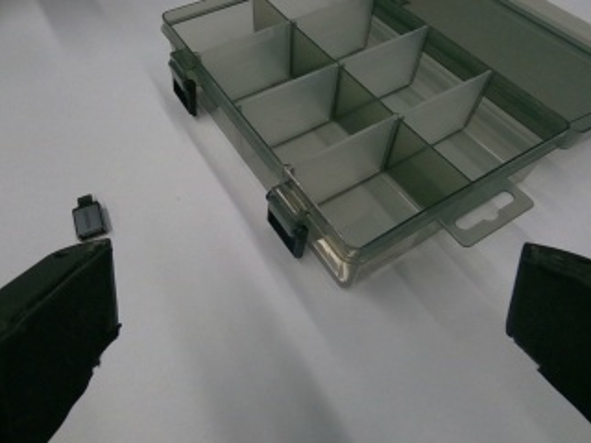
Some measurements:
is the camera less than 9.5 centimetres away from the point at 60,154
no
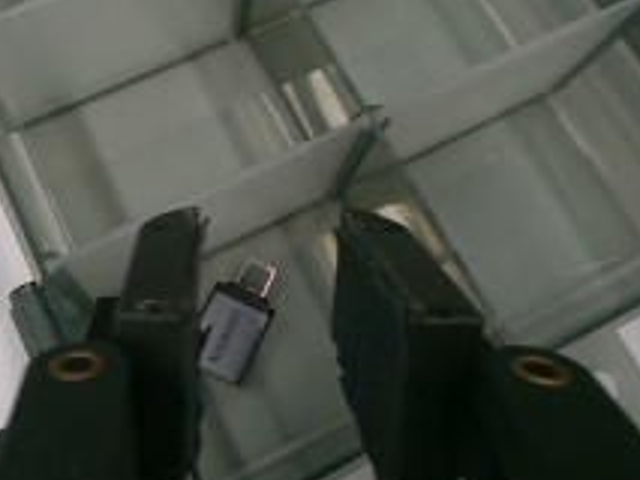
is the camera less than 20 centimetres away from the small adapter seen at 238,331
yes
